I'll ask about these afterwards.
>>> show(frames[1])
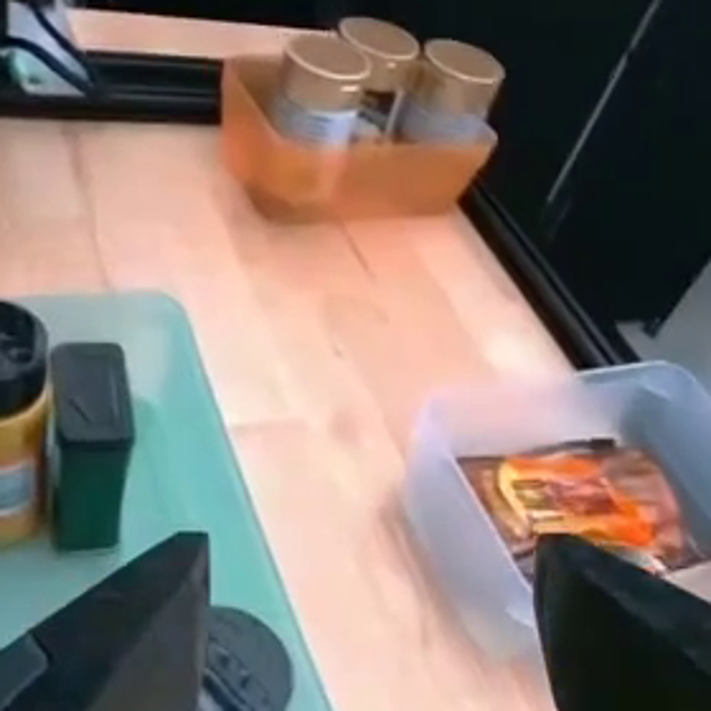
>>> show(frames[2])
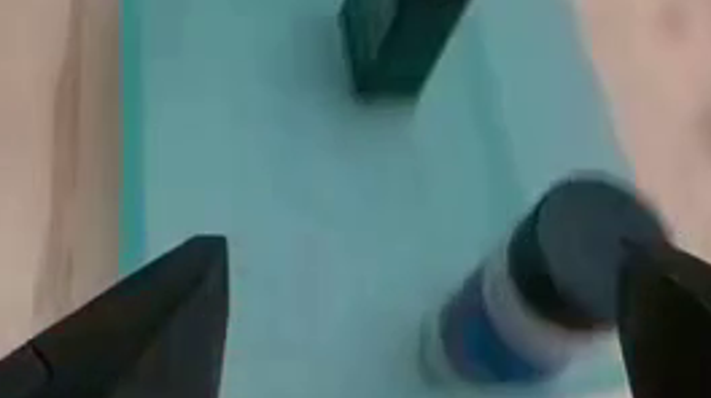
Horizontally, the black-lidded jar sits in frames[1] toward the left.
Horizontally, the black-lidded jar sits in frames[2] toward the right.
